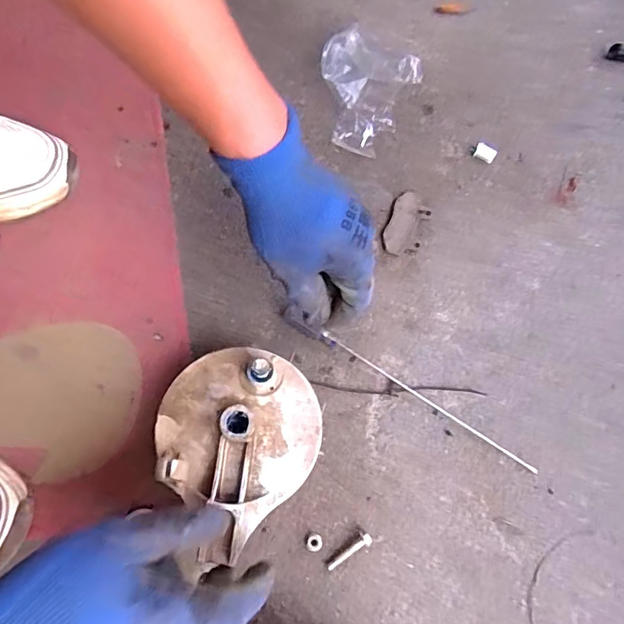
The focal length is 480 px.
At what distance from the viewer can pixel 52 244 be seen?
0.452m

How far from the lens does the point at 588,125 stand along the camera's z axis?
1.687ft

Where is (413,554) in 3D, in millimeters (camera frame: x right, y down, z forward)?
(79, 189, 376)

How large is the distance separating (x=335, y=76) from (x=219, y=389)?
36.6 cm

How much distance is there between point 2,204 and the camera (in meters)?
0.435

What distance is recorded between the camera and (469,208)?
482mm

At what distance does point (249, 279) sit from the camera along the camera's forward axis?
0.457 meters

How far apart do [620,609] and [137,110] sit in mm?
620

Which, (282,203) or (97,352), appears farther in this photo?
(97,352)

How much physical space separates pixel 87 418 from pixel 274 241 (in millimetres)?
230

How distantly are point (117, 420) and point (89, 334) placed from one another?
82 mm

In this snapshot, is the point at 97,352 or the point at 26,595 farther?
the point at 97,352

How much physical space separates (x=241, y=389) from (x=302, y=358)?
0.259ft

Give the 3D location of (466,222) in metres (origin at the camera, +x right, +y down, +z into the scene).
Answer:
(0.153, -0.088, 0.476)

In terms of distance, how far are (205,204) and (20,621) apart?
358 mm

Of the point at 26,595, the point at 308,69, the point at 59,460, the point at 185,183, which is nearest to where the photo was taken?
the point at 26,595

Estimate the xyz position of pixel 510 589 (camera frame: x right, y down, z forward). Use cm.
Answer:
(15.2, 21.2, 36.9)

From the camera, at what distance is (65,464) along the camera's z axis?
15.22 inches

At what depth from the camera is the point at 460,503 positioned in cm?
38.9

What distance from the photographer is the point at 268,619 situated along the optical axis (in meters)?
0.358

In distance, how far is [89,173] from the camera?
476 millimetres

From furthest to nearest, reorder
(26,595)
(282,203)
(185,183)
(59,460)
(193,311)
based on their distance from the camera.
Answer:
(185,183)
(193,311)
(59,460)
(282,203)
(26,595)

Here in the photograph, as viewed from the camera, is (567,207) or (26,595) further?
(567,207)
